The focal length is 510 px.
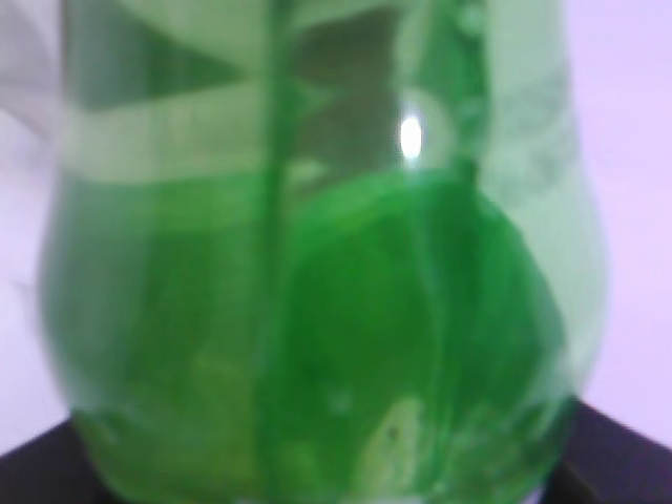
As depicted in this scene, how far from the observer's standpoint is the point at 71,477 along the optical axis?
6.0 centimetres

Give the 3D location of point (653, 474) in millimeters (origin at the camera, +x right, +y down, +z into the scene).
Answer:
(35, 27, 58)

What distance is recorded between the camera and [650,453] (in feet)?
0.208

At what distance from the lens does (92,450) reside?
6.6cm

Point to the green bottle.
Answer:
[327,316]

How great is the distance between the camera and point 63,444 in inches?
2.65

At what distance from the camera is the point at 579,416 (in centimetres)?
7.3

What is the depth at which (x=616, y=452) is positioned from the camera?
64mm

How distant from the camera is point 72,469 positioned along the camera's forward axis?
0.062m

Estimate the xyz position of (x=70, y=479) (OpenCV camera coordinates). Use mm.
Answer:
(-31, 28, 60)

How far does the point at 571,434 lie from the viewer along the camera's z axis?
0.225 feet
